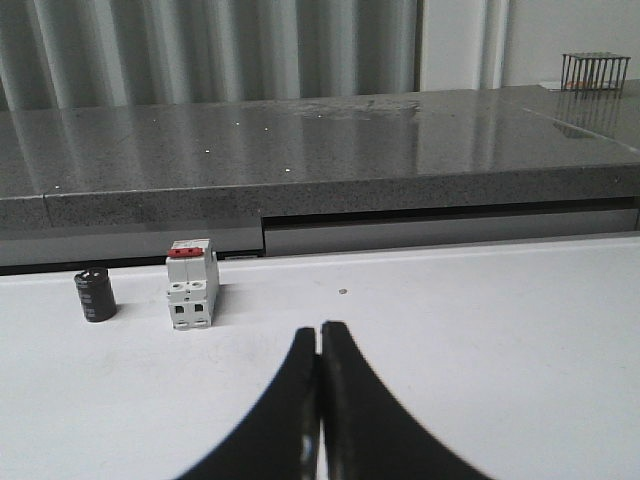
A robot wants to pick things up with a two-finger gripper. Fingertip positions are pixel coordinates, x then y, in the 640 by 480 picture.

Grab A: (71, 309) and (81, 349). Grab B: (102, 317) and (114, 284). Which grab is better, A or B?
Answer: B

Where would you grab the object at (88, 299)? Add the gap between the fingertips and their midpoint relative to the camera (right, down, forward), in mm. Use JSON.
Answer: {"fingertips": [[69, 309], [125, 294]], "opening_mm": 51, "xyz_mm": [-214, 72, 485]}

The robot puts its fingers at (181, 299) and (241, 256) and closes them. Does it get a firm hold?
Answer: No

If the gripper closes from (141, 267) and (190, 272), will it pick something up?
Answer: No

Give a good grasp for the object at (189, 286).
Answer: [[163, 274], [222, 270]]

